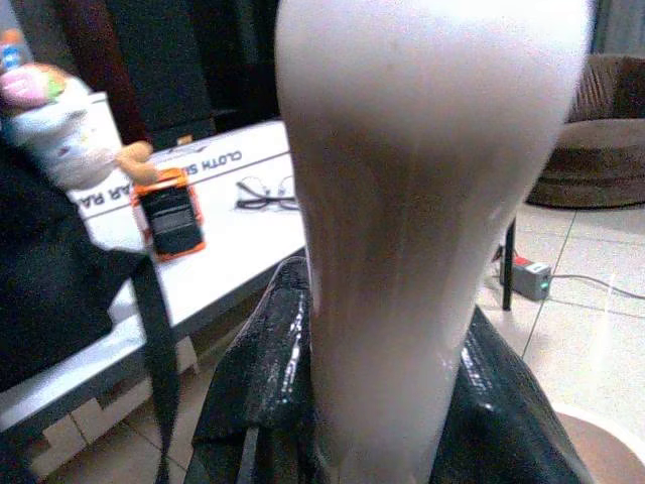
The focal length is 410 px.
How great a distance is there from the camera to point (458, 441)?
5.6 cm

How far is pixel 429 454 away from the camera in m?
0.059

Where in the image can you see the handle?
(403,202)

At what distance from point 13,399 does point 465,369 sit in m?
0.362

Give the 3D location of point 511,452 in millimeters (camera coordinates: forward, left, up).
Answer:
(52, -24, -27)

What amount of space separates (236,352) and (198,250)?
46.3 centimetres

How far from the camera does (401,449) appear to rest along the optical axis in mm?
58

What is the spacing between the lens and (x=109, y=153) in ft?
1.119

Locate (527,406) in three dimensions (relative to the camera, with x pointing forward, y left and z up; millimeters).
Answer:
(55, -27, -22)

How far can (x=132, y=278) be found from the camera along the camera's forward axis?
324 mm

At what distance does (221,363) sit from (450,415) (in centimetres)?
3.5

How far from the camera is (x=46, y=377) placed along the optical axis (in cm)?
31.7

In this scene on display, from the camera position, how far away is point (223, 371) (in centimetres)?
6.0

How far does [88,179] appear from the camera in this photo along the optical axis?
0.336 m
